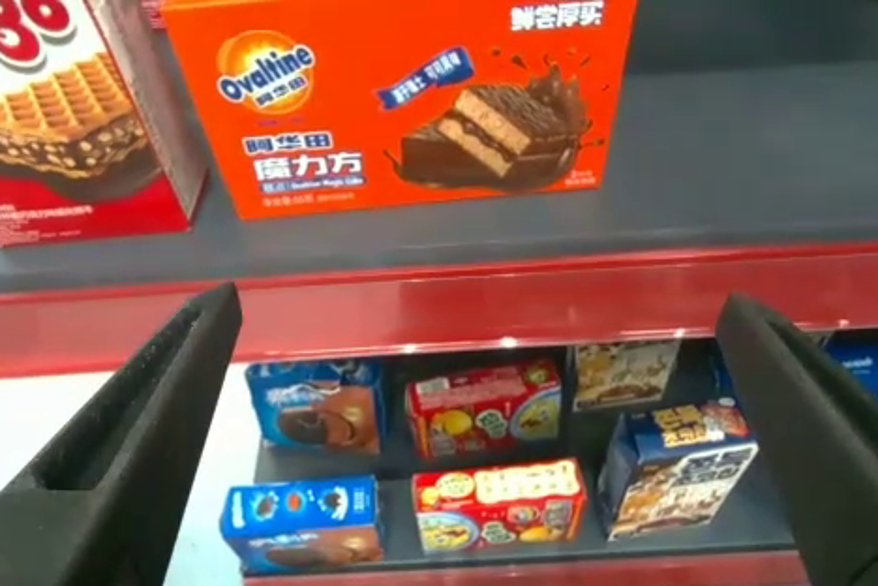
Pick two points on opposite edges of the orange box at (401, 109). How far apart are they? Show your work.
Real span ≈ 16.3 cm
Edges: (197, 109), (614, 109)
Span in pixels = 614 - 197 = 417 px
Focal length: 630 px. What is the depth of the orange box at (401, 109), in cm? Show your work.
Distance = focal length * real span / span in pixels = 630 * 16.3 / 417 = 24.6 cm
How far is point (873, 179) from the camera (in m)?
0.285
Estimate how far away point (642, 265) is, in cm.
25.8
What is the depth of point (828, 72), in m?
0.349
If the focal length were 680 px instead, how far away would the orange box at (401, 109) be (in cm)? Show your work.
Distance = focal length * real span / span in pixels = 680 * 16.3 / 417 = 26.6 cm
